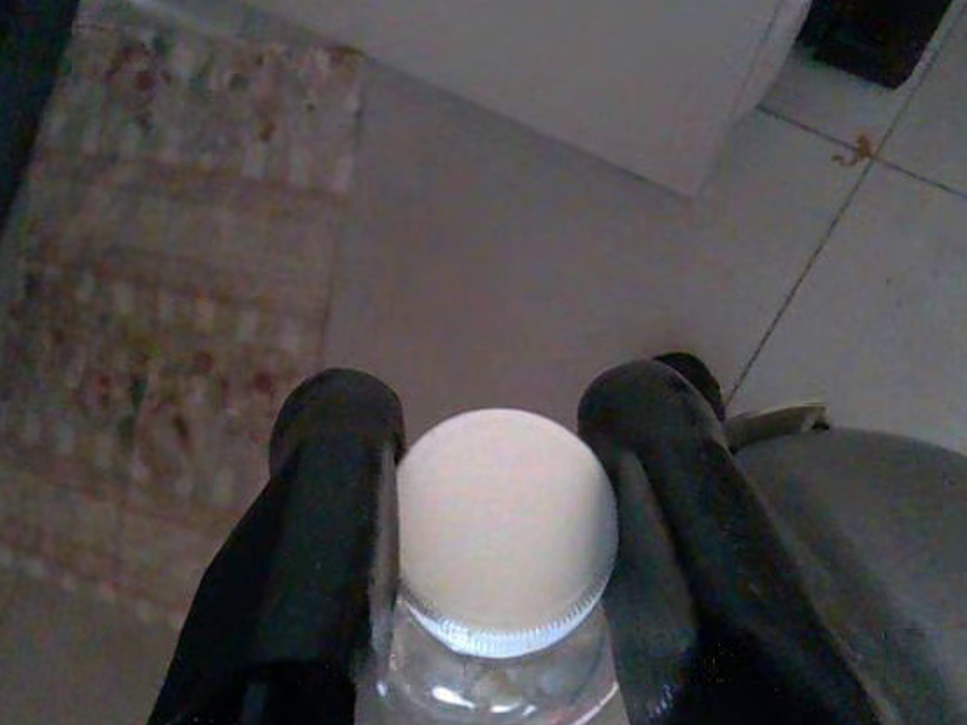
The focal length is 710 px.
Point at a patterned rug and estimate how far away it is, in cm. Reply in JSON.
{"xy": [176, 218], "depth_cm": 72.7}
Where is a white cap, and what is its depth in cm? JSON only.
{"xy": [505, 498], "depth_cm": 8.3}
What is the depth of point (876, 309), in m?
0.55
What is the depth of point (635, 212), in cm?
58.8
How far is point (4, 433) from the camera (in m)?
0.81
